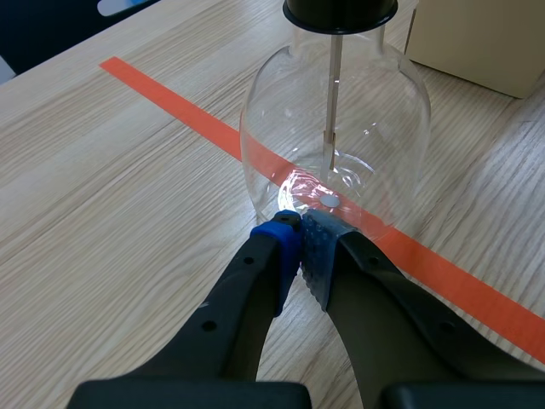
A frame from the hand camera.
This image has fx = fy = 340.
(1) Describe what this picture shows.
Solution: A gripper with blue tips is in front of a clear, rounded container with a black top, on a light wood-grain surface with an orange stripe running across it.
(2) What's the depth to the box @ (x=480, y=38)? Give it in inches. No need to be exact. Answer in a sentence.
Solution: The picture puts the box @ (x=480, y=38) at a depth of 9 inches.
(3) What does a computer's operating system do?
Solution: It manages the computer's hardware and lets other programs run on it.
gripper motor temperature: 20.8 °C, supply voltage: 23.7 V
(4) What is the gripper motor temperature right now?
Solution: 20.8 °C
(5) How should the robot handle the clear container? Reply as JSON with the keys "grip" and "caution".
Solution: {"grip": "gentle but steady", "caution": "It may be breakable, so avoid squeezing hard or knocking it over."}
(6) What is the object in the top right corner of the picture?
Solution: A plain tan box
